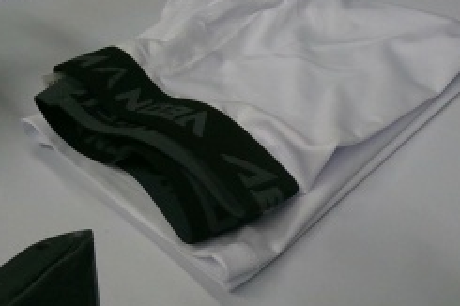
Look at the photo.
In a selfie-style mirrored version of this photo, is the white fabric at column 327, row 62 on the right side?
no
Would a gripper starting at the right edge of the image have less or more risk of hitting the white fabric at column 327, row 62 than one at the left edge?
more
